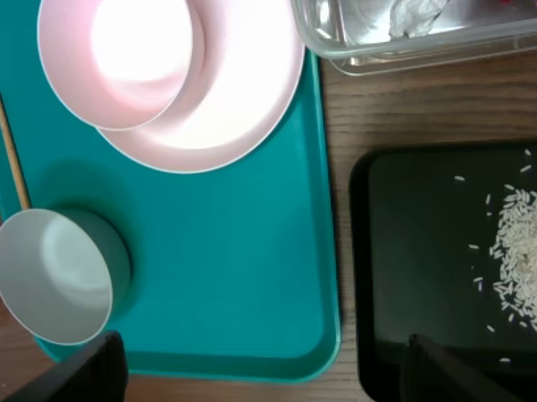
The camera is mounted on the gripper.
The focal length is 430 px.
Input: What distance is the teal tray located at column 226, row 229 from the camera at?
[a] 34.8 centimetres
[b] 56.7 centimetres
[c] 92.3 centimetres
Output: [a] 34.8 centimetres
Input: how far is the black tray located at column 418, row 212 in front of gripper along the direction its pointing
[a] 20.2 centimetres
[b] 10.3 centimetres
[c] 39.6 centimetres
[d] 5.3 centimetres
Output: [a] 20.2 centimetres
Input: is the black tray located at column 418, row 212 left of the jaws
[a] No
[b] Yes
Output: [a] No
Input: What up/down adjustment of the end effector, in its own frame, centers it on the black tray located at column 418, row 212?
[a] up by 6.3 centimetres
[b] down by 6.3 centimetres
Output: [b] down by 6.3 centimetres
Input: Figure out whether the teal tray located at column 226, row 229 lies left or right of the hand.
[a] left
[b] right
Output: [a] left
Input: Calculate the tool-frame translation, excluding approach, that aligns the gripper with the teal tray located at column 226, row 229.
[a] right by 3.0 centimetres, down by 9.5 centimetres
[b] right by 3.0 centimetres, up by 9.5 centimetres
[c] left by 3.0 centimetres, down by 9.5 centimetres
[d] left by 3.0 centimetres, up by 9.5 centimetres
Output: [c] left by 3.0 centimetres, down by 9.5 centimetres
